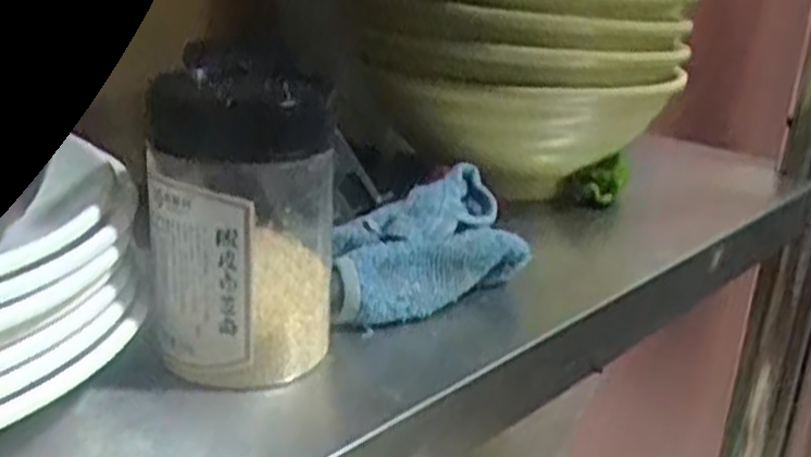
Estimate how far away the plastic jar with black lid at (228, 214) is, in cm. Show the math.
Opposite edges: (237, 43), (237, 389)
Actual span ≈ 12.9 cm
Span in the image = 389 − 43 = 346 px
Focal length ≈ 870 px
Depth = focal length × actual span ÷ span in the image = 870 × 12.9 ÷ 346 = 32.4 cm
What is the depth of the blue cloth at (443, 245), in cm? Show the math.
Opposite edges: (332, 323), (510, 231)
Actual span ≈ 8.9 cm
Span in the image = √((510 − 332)² + (323 − 231)²) = 200 px
Depth = focal length × actual span ÷ span in the image = 870 × 8.9 ÷ 200 = 38.7 cm
